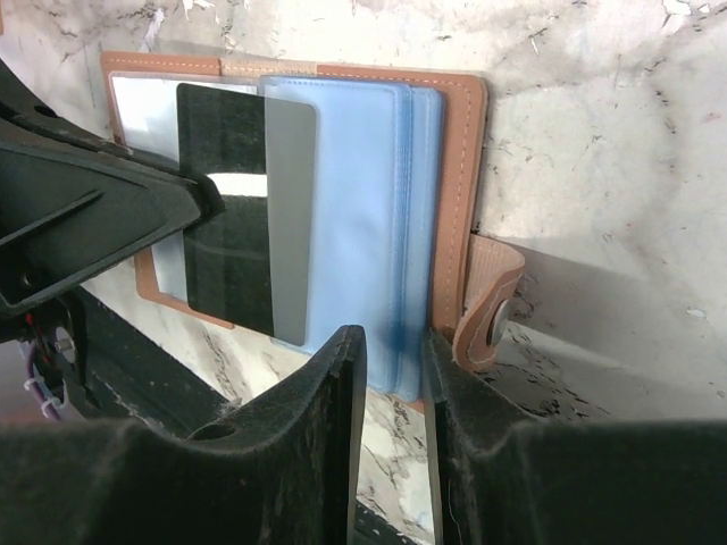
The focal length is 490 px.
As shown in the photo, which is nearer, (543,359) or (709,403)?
(709,403)

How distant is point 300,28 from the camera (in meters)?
0.16

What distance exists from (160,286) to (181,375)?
0.08m

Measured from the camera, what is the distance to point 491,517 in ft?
0.15

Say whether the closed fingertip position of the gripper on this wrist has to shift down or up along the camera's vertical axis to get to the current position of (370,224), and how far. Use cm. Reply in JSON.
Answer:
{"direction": "up", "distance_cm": 3.4}

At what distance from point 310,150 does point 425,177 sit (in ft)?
0.13

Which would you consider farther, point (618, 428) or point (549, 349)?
point (549, 349)

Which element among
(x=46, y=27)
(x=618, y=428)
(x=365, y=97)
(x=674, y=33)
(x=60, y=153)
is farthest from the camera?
(x=46, y=27)

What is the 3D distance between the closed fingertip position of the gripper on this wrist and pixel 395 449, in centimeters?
5.4

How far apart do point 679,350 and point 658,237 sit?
0.087 feet

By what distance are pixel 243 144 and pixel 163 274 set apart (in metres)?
0.08

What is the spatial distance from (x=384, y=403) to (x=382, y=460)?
0.03 m

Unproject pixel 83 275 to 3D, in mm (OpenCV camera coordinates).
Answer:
(-101, 1, 187)

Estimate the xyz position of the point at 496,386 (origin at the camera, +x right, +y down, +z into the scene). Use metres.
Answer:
(0.040, 0.034, 0.142)

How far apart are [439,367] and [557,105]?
0.218 feet

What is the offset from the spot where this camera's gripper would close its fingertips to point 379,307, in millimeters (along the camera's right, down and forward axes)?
(-4, -9, 4)

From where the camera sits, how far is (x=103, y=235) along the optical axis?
7.32 inches

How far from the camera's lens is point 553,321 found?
125 millimetres

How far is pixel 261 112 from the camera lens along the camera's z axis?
0.515 ft

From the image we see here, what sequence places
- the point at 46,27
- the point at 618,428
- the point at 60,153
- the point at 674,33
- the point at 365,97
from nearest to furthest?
the point at 618,428 < the point at 674,33 < the point at 365,97 < the point at 60,153 < the point at 46,27

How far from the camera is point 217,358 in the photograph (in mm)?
249

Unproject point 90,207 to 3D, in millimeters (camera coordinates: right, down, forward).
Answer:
(-96, -23, 183)

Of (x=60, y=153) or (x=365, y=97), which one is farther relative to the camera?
(x=60, y=153)

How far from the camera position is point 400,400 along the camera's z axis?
6.74 inches

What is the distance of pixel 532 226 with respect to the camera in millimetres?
122

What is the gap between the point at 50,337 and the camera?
1.291ft

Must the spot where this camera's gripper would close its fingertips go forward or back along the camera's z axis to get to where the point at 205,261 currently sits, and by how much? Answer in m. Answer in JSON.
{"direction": "forward", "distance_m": 0.041}
